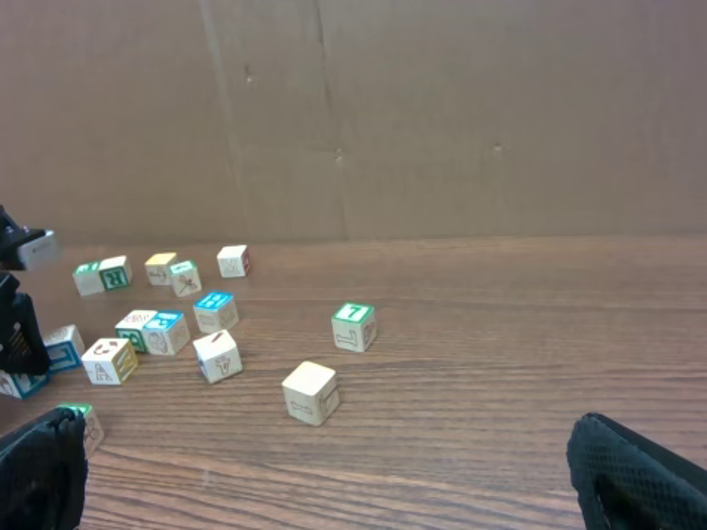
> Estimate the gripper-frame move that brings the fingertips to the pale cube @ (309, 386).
0.023 m to the left, 0.154 m down, 0.205 m forward
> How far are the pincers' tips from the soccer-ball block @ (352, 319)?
0.321 m
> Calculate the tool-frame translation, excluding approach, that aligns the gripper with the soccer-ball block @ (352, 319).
0.009 m to the right, 0.147 m down
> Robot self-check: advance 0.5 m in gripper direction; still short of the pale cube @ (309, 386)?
no
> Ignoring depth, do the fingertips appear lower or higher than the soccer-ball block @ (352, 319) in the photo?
lower
